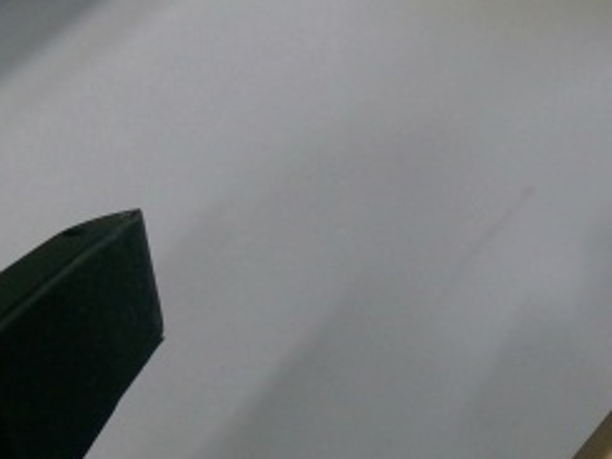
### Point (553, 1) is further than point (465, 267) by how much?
Around 2.8 cm

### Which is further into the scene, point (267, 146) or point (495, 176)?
Point (267, 146)

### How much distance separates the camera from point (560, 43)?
Around 14.6 cm

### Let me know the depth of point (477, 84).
Around 14.8 cm

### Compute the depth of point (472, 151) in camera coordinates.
Around 13.9 cm

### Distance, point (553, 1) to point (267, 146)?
Around 9.5 cm

